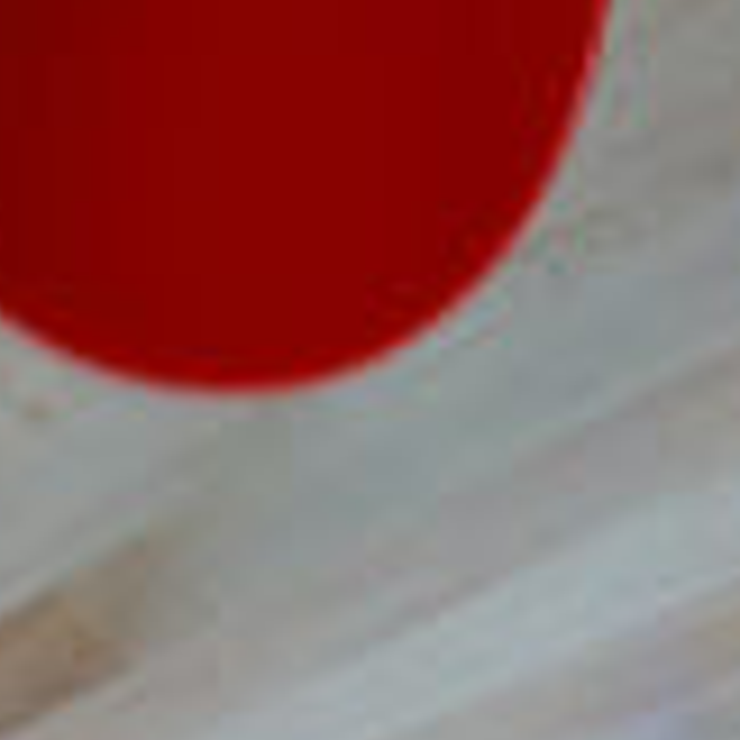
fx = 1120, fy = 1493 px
Which is more close to camera, the spot at pixel (516, 214) or the spot at pixel (735, 634)?
Answer: The spot at pixel (516, 214)
Give me the depth of the spot at pixel (315, 561).
Answer: About 30.8 cm
What's the camera's distance to the spot at pixel (534, 726)?
Answer: About 36.1 cm
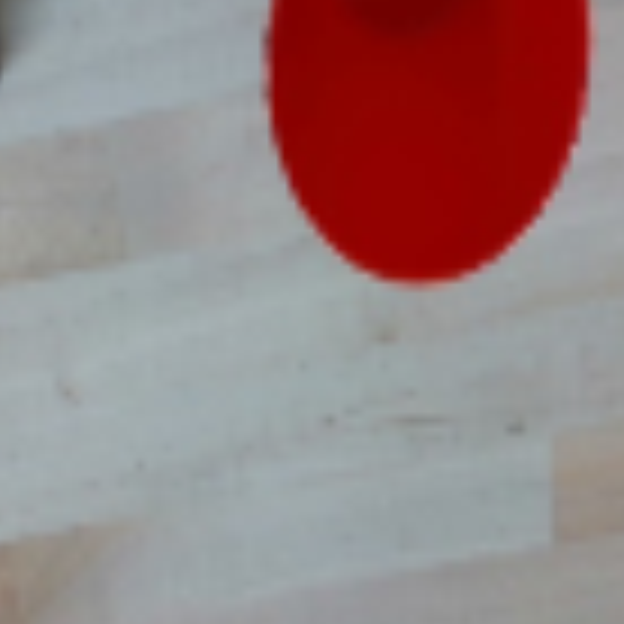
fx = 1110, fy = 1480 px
Which is more close to camera, the red cup at (429, 49) or the spot at pixel (58, 601)?
Answer: The red cup at (429, 49)
Give me the depth of the spot at pixel (312, 339).
Answer: About 38.4 cm
What's the camera's distance to the spot at pixel (221, 49)?
Answer: About 34.9 cm
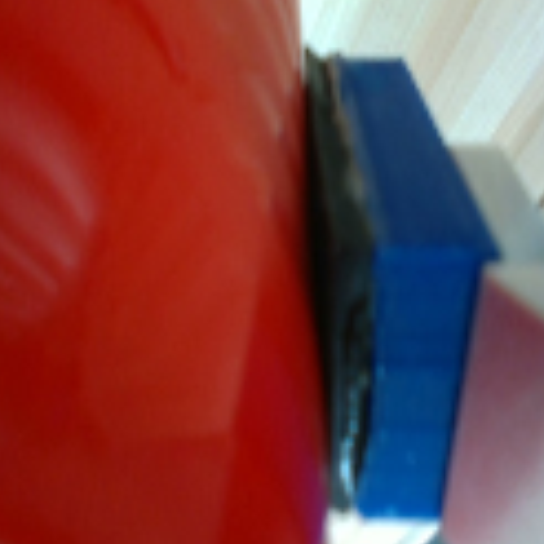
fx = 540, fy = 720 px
Give me the depth of the spot at pixel (541, 59).
Answer: About 40.5 cm
What's the camera's distance to the spot at pixel (400, 42)?
Answer: About 38.7 cm
